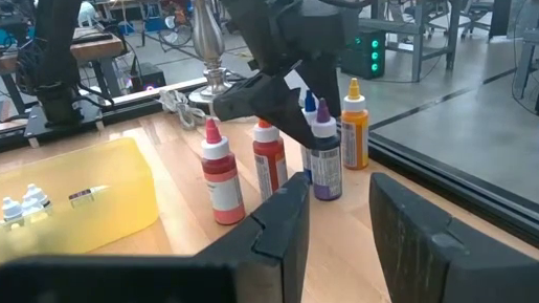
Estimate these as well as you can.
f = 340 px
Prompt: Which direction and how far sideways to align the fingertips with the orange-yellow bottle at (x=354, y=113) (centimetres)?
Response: 5.4 cm right

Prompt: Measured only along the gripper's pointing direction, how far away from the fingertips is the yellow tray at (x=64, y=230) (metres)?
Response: 0.175 m

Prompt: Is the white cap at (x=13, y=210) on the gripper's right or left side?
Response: left

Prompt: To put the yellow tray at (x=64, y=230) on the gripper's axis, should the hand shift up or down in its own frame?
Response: down

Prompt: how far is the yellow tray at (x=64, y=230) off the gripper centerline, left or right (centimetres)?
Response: 24.0 cm left

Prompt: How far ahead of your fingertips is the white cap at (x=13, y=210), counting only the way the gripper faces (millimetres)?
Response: 179 mm

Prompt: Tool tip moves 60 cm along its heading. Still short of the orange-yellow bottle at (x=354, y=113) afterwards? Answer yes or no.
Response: no

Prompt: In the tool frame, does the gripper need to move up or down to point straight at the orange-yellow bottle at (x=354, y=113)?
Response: down

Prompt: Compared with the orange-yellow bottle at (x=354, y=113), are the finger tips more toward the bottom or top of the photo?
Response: bottom

